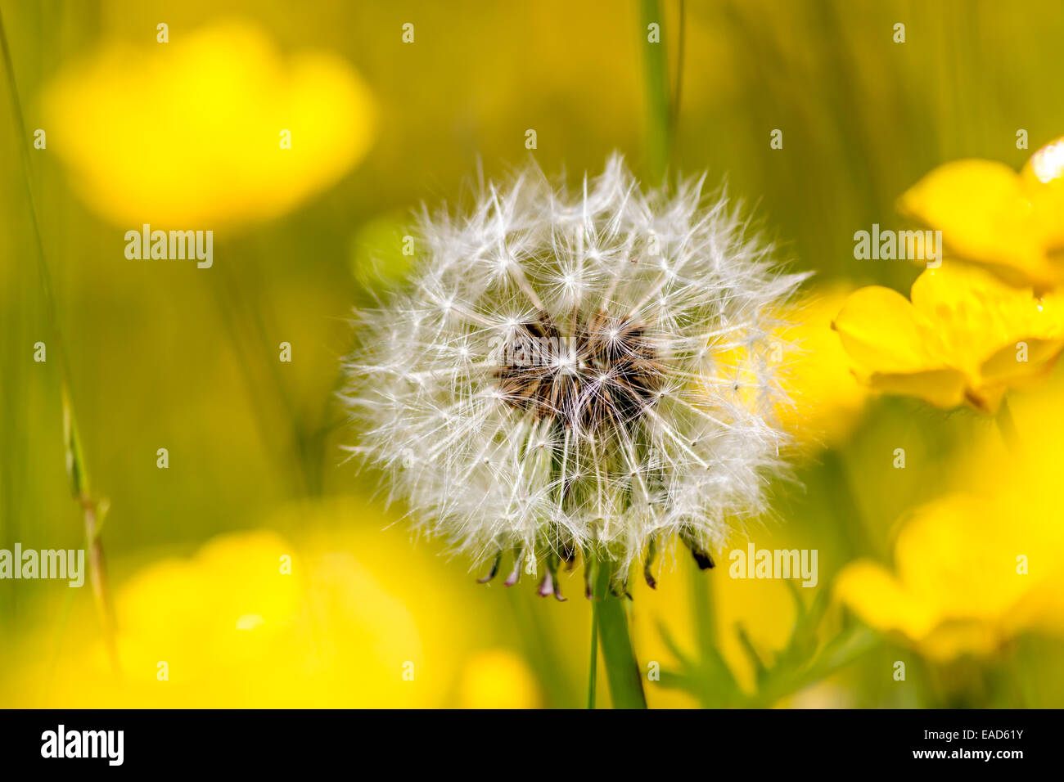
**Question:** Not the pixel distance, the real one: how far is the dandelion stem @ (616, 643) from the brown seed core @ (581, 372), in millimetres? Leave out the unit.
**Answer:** 24

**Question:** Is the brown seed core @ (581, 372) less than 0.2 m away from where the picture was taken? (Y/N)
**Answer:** Y

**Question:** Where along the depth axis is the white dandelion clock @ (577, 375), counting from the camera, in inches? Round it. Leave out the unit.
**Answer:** 4

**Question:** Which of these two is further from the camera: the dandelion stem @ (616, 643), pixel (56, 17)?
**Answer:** pixel (56, 17)

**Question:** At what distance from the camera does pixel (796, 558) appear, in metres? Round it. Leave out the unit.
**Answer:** 0.12

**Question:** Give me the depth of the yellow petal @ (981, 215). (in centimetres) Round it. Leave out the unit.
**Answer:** 11

